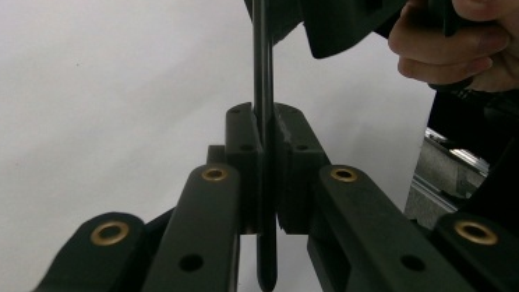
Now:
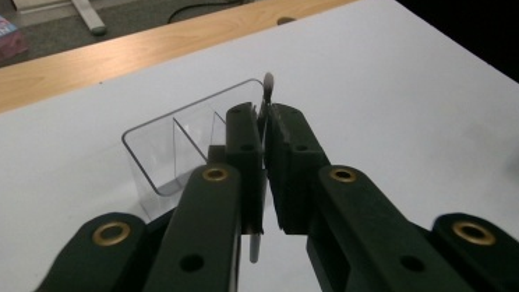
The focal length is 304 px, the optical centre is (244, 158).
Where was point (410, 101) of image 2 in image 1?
[196, 17]
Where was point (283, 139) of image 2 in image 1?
on the gripper
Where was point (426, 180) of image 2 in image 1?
[208, 110]
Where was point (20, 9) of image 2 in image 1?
out of view
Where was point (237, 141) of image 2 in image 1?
on the gripper
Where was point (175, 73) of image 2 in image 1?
out of view
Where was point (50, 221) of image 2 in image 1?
out of view
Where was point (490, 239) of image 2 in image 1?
on the gripper
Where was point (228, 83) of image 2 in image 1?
out of view
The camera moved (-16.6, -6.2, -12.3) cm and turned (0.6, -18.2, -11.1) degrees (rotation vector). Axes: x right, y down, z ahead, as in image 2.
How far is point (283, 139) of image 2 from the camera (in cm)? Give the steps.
In image 1: it moves with the camera, so can't triangulate
Depth ≈ 9.3 cm
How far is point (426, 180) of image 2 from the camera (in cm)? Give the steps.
In image 1: (208, 110)
Lens distortion: small
Without the rotation = (208, 110) rotated by (-0.6, 18.2, 11.1) degrees = (315, 116)
Parallax in x = 315 - 426 = -111 px
Pixels from centre = 315 - 244 = 71 px
Depth = (focal length · move right - pixels from centre · move ahead) / parallax = (304 · (-16.6) - 71 · (-12.3)) / (-111) = (-5046.4 - (-873.3)) / (-111) = -4173.1 / (-111) = 37.6 cm
